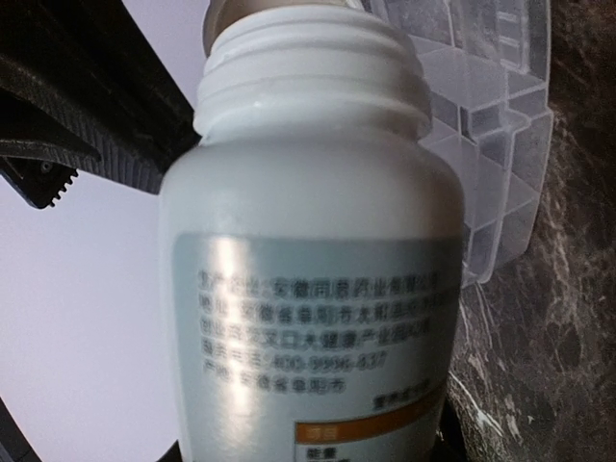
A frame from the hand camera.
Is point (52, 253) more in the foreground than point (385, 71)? Nope
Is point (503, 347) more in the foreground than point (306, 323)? Nope
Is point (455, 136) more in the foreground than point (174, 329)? Nope
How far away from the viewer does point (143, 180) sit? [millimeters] 62 millimetres
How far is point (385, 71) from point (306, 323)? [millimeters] 29 millimetres
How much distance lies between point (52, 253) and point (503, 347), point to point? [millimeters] 545 millimetres
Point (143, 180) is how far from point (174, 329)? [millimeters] 38 millimetres
